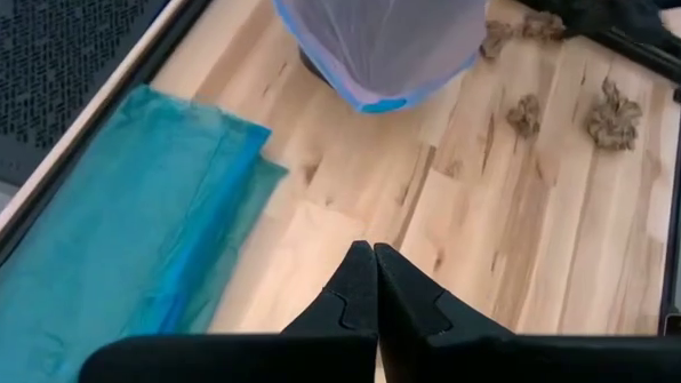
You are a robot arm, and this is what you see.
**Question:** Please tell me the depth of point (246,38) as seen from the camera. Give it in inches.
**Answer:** Roughly 19.9 in

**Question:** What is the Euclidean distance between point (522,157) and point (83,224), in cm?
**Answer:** Roughly 55.2 cm

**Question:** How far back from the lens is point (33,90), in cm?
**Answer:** Roughly 62.4 cm

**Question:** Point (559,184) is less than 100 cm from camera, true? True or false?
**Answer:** True

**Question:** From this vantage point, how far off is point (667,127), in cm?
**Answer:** Roughly 60.2 cm

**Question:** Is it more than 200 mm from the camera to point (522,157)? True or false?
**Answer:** True

